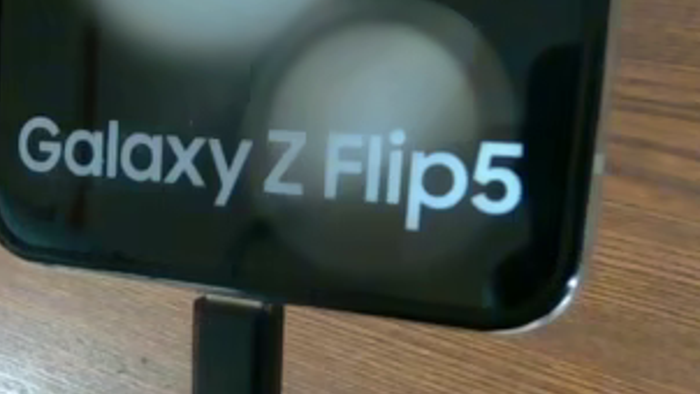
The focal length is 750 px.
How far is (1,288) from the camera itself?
1.040 ft

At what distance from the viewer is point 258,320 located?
8.3cm

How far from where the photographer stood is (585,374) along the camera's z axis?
24.8 centimetres

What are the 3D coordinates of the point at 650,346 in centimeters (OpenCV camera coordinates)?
(9.1, 4.6, 24.4)

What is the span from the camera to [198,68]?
0.260 feet

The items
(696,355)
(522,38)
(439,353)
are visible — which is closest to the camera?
(522,38)

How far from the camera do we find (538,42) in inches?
2.78

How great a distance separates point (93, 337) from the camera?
0.983 feet

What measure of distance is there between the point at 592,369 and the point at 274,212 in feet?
0.646

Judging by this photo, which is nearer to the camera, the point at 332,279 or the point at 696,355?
the point at 332,279

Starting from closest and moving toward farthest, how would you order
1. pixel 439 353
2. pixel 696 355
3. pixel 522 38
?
pixel 522 38, pixel 696 355, pixel 439 353

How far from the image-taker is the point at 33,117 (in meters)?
0.085

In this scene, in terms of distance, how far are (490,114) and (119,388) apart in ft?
0.852

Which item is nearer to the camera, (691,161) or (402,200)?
(402,200)

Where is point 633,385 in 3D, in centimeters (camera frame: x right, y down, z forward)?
(8.6, 5.8, 24.4)

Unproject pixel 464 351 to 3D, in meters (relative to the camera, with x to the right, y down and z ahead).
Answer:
(0.037, 0.052, 0.259)

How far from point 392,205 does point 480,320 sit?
0.014 meters

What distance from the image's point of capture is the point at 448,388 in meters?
0.258

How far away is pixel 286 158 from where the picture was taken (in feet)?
0.251

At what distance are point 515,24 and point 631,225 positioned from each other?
0.643ft
